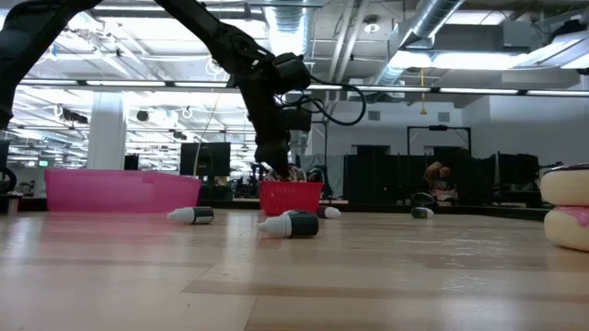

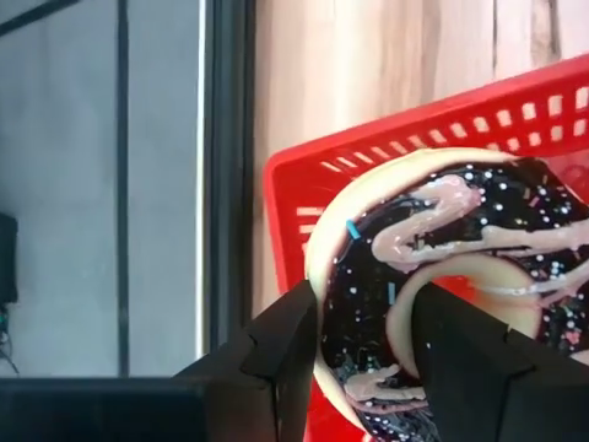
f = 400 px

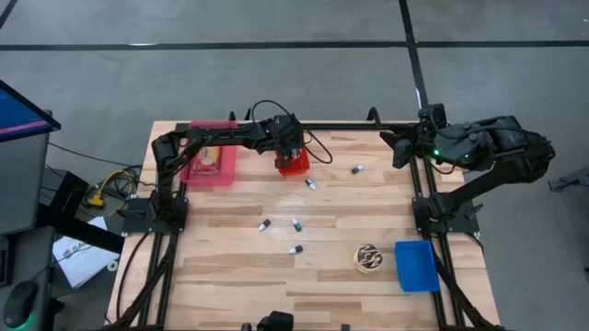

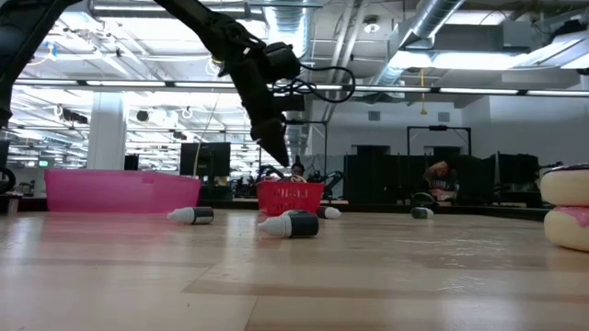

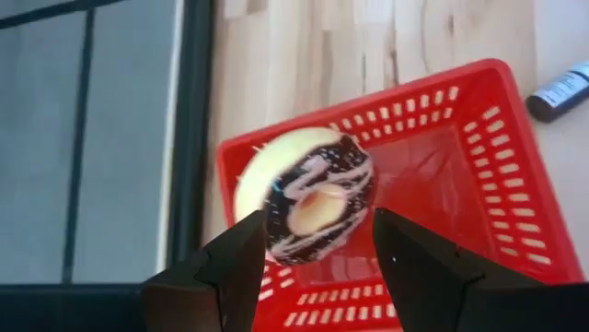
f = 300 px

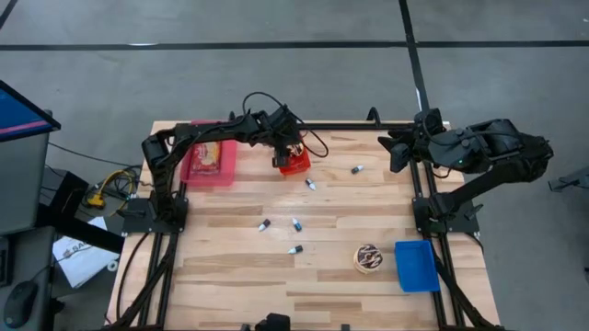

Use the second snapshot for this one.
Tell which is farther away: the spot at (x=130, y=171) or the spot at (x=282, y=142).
Checking the spot at (x=130, y=171) against the spot at (x=282, y=142), the farther from the camera turns out to be the spot at (x=130, y=171).
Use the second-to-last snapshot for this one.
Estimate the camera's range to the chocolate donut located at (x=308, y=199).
The distance between the lens and the chocolate donut located at (x=308, y=199) is 0.157 m.
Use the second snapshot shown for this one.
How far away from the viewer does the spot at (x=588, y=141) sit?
The spot at (x=588, y=141) sits 0.135 m from the camera.
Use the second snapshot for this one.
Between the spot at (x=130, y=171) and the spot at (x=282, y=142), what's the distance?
The 3D distance between the spot at (x=130, y=171) and the spot at (x=282, y=142) comes to 1.645 m.
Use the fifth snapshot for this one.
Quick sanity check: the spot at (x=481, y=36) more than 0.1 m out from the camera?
Yep.
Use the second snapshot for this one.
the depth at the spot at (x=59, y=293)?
By my estimate, the spot at (x=59, y=293) is 2.044 m from the camera.
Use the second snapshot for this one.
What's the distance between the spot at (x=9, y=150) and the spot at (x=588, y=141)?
The distance separating the spot at (x=9, y=150) and the spot at (x=588, y=141) is roughly 2.805 m.
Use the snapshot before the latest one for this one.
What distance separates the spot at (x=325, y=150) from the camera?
Measured from the camera, the spot at (x=325, y=150) is 0.149 m away.
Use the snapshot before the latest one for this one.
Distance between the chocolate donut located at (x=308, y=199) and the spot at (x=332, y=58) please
As the crow flies, the chocolate donut located at (x=308, y=199) to the spot at (x=332, y=58) is 0.119 m.
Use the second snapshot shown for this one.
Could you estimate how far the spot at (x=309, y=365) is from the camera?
In camera coordinates, the spot at (x=309, y=365) has a depth of 0.088 m.
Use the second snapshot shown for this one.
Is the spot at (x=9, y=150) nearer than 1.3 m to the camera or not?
Nope.
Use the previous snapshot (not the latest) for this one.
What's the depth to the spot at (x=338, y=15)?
By my estimate, the spot at (x=338, y=15) is 0.223 m from the camera.
